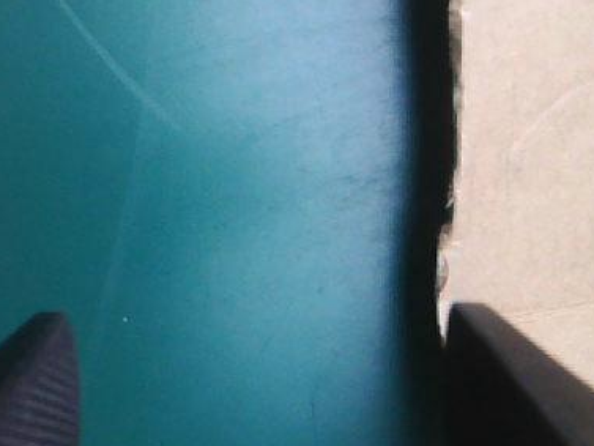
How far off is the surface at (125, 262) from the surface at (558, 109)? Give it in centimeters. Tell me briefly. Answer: Looks like 14.4 cm.
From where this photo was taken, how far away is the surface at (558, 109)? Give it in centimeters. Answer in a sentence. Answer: Its depth is about 25.1 cm.
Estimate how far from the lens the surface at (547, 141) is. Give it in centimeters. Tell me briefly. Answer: 25.2 cm.
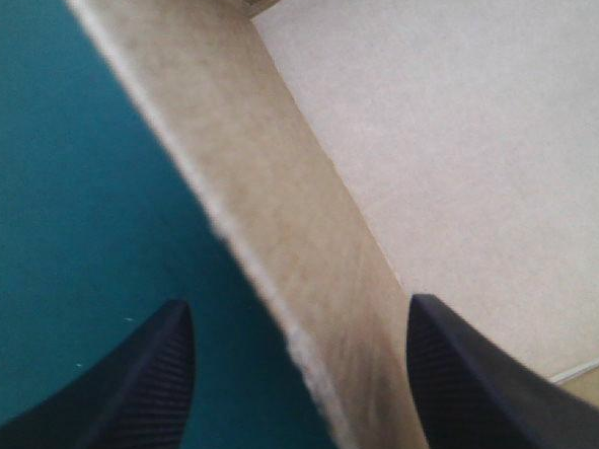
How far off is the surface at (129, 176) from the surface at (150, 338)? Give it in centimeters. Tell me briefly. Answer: Looks like 11.2 cm.
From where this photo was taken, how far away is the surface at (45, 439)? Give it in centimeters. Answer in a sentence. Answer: Its depth is about 6.6 cm.
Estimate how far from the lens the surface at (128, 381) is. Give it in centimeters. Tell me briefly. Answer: 8.2 cm.
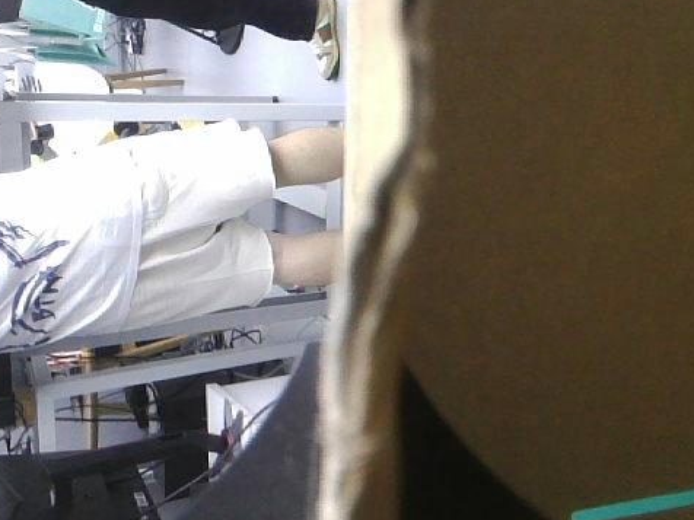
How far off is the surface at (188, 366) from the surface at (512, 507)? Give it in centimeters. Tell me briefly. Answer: Looks like 320.9 cm.
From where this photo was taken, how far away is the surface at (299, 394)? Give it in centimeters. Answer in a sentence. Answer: Its depth is about 9.8 cm.
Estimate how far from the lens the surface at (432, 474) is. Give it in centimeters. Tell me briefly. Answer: 8.0 cm.
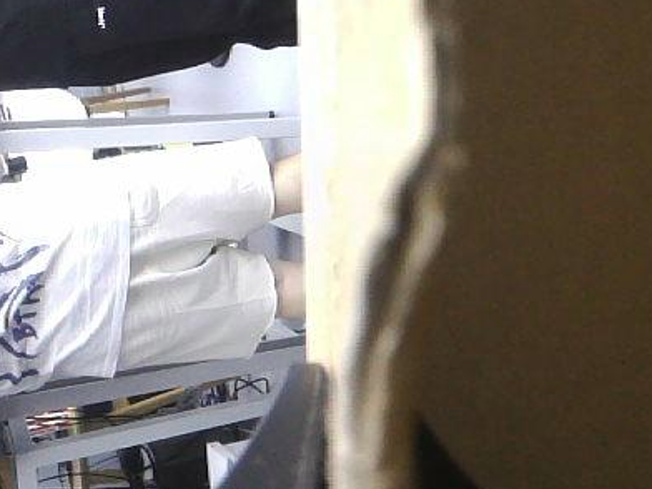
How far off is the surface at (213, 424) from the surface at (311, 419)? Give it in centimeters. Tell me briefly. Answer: Looks like 326.0 cm.
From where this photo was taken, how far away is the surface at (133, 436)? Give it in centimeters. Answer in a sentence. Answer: Its depth is about 306.8 cm.
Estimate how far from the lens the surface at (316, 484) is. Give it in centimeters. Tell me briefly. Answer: 8.7 cm.
